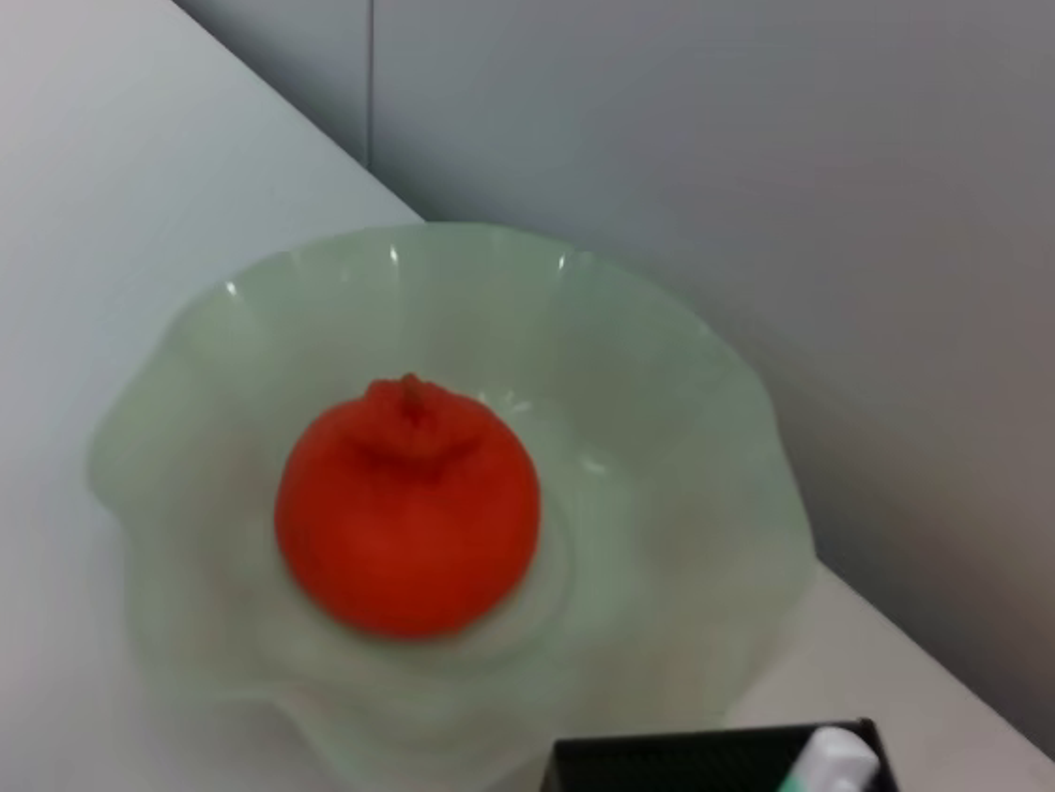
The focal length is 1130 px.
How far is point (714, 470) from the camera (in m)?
0.373
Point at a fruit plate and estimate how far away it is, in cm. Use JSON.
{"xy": [665, 580], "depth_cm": 37.2}
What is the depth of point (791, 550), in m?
0.342
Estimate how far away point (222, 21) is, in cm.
61.1
